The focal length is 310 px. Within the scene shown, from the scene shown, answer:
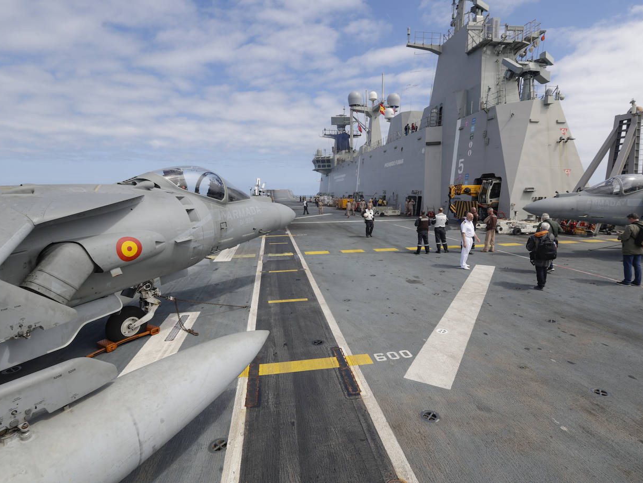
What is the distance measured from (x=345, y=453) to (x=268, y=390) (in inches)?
54.2

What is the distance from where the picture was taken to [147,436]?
277 cm

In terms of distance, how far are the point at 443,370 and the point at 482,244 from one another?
468 inches

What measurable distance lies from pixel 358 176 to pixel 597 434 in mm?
45548

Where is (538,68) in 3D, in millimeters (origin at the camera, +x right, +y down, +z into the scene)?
(14318, -11395, 20256)

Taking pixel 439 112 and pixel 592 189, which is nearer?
pixel 592 189

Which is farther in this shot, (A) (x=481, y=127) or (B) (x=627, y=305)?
(A) (x=481, y=127)

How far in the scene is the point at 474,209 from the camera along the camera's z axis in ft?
70.7

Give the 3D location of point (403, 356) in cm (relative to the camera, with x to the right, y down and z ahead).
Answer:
(127, 177, 480)

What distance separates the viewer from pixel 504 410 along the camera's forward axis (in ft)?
11.7

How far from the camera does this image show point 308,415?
3.55 meters

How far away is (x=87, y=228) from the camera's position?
4343mm

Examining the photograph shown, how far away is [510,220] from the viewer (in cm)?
1892

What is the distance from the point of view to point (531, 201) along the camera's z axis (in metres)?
19.5

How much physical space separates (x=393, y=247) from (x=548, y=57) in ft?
58.2

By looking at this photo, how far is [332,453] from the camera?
3.04m

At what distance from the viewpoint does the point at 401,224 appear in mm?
23809

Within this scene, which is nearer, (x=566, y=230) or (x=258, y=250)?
(x=258, y=250)

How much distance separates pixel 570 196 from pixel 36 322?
1595cm

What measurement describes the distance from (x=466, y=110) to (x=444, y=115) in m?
2.41

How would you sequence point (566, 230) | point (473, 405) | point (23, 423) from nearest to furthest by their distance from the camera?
point (23, 423) < point (473, 405) < point (566, 230)

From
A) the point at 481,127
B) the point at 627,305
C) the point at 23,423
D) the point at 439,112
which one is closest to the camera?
the point at 23,423

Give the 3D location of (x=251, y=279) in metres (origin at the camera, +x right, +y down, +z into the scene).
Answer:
(-2.08, 1.13, 9.48)
